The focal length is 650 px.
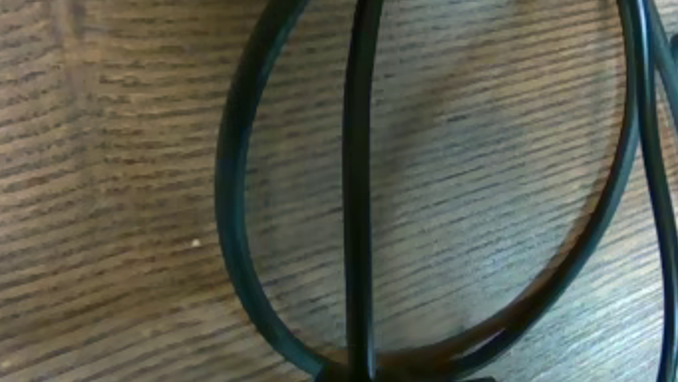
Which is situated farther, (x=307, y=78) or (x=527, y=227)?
(x=527, y=227)

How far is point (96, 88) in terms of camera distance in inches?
3.55

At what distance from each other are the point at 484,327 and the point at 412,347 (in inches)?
0.80

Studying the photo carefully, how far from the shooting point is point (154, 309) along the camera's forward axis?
4.12 inches

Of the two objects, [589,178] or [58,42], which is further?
[589,178]

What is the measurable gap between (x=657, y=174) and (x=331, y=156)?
0.098 metres

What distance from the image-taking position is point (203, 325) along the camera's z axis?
11.0cm

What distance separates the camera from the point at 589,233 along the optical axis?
15.6 cm

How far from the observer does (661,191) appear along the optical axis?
6.57 inches

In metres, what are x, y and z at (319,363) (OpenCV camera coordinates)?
(-0.004, 0.032, 0.122)

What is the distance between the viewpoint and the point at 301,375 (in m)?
0.124

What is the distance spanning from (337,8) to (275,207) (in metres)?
0.035

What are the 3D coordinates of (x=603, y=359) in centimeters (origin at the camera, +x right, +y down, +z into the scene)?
(7.4, 4.7, 17.8)

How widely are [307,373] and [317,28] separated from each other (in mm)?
64

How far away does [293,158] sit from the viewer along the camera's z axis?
0.109 meters

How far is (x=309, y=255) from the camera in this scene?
117 mm

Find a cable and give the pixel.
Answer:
(362, 168)

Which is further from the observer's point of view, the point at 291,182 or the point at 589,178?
the point at 589,178
